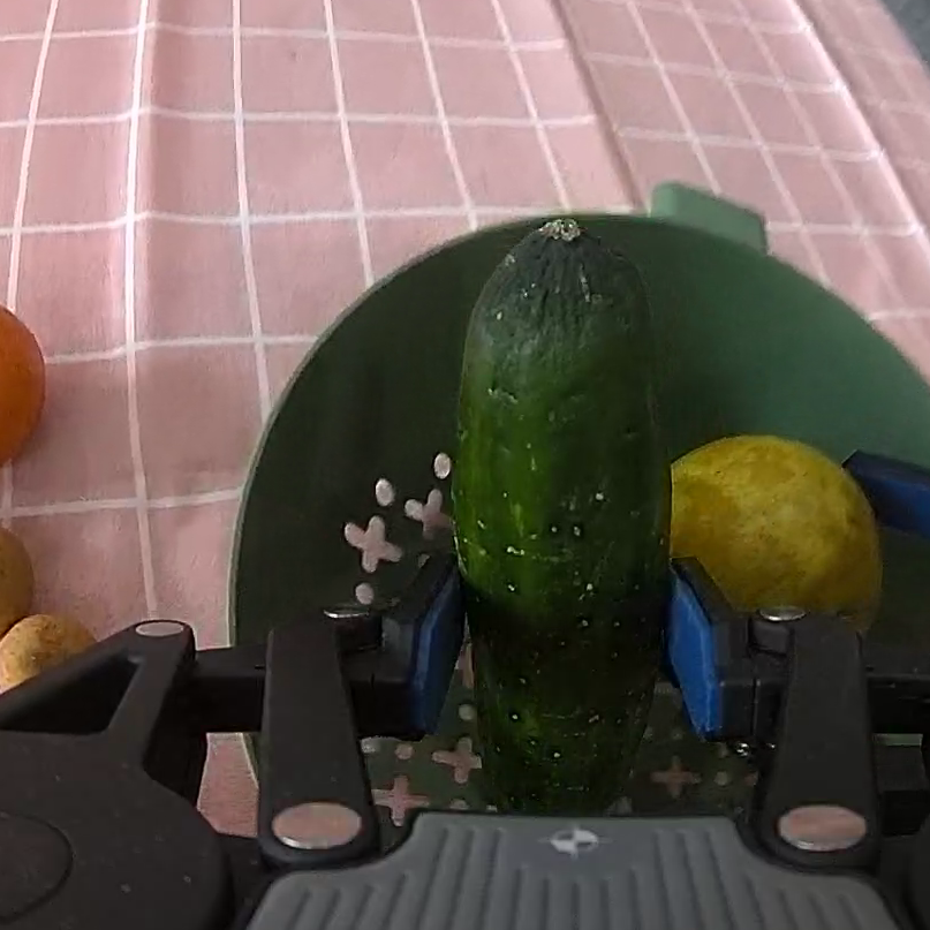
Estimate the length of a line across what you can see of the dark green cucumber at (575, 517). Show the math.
Real size ≈ 3.1 cm
Opposite edges: (453, 517), (670, 517)
Size in pixels = 670 - 453 = 217 px
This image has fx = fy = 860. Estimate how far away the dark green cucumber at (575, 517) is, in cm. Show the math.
Distance from the camera = focal length * real size / size in pixels = 860 * 3.1 / 217 = 12.3 cm
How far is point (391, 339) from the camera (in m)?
0.174
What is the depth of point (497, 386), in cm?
11.3
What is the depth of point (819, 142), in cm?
39.9
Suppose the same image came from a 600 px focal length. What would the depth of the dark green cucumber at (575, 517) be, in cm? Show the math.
Distance from the camera = focal length * real size / size in pixels = 600 * 3.1 / 217 = 8.6 cm
